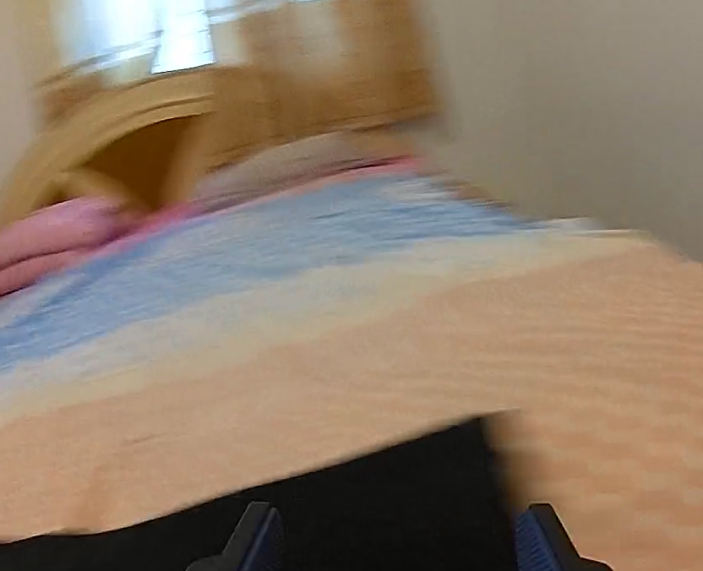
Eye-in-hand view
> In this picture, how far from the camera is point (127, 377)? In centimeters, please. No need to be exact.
53 centimeters
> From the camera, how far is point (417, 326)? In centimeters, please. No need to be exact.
41 centimeters
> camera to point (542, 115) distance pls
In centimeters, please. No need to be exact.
187 centimeters
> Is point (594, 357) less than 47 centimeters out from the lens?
yes
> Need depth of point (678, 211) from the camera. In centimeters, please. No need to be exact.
122 centimeters
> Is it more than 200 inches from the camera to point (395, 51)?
no
